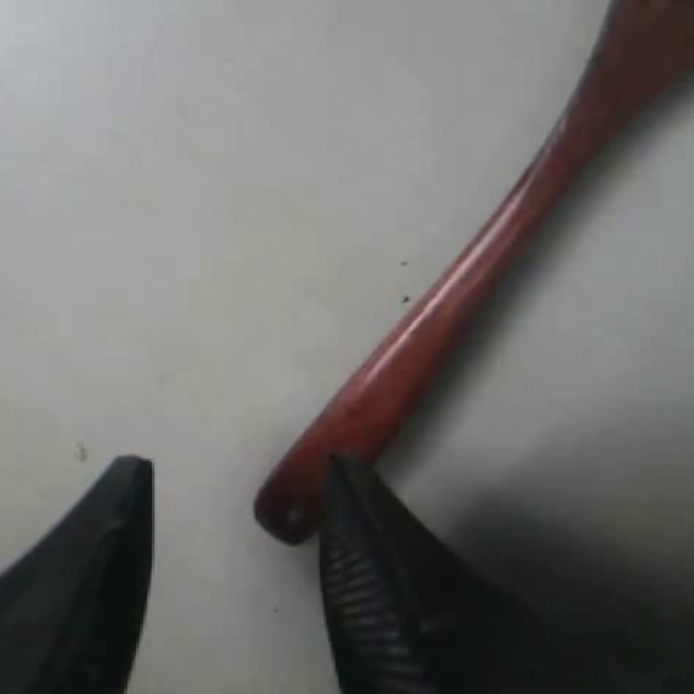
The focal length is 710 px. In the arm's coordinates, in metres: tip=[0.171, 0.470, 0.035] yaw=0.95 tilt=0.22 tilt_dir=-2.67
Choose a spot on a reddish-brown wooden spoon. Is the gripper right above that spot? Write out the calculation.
Reddish-brown wooden spoon: pixel (652, 44)
Where the gripper would land: (270, 429)
Error right in the picture ≈ 0.062 m
Error up in the picture ≈ 0.078 m
Picture right, in the arm's axes = (cos(yaw), sin(yaw)) = (cos(0.95), sin(0.95)) = (0.582, 0.813)
Picture up, in the arm's axes = (-sin(yaw), cos(yaw)) = (-0.813, 0.582)
Move = error right * picture right + error up * picture up = 0.062 * (0.582, 0.813) + 0.078 * (-0.813, 0.582) = (-0.027, 0.096) m
Target = tip + move = (0.171, 0.470) + (-0.027, 0.096) = (0.144, 0.566) m
Distance to move = sqrt((-0.027)^2 + 0.096^2) = 0.100 m
Lined up (within 0.02 m)? 0.100 >= 0.02, so no
